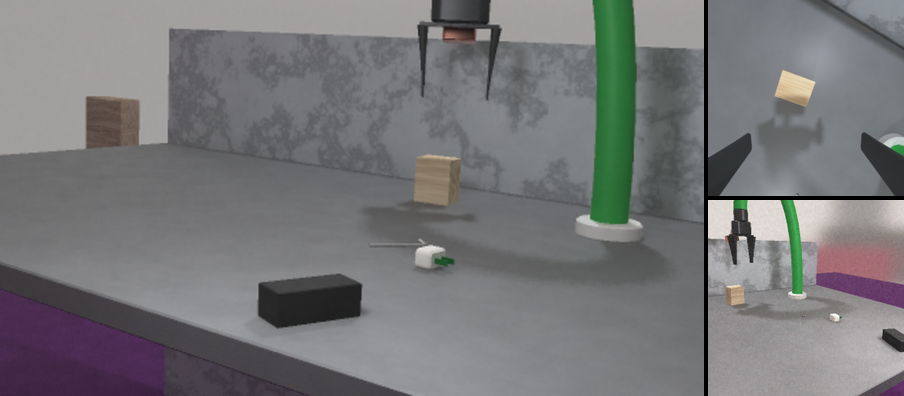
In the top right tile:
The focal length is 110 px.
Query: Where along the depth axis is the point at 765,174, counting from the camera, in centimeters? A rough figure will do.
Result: 30 centimeters
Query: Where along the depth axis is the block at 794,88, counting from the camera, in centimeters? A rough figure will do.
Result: 18 centimeters
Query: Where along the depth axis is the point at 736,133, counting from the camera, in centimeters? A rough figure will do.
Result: 28 centimeters
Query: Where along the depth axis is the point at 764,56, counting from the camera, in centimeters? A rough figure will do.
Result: 24 centimeters
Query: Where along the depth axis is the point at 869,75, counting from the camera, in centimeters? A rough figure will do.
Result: 25 centimeters
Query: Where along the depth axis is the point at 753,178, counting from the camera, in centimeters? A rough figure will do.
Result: 30 centimeters
